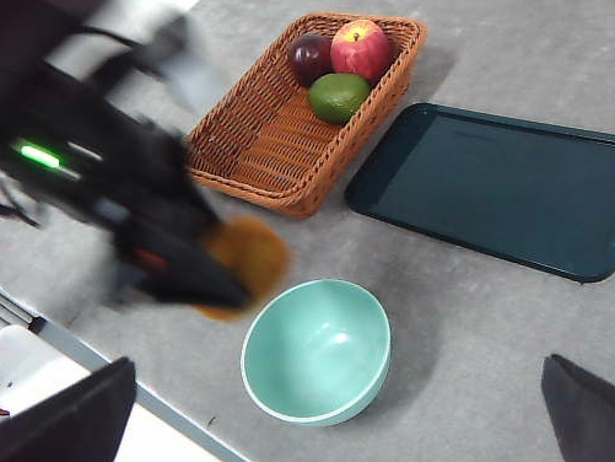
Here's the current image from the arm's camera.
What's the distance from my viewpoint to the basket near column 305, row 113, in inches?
Estimated at 26.6 inches.
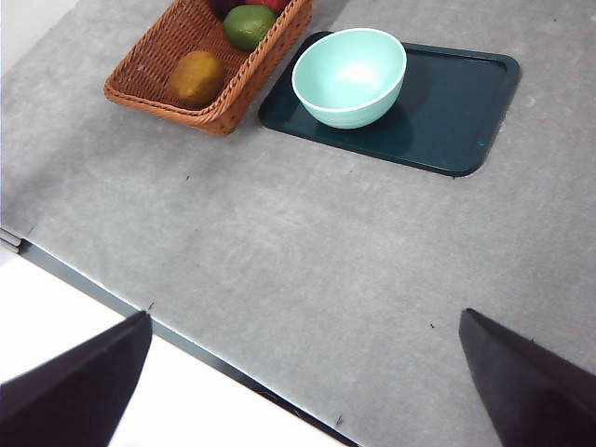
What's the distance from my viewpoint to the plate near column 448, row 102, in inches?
Estimated at 17.8 inches.
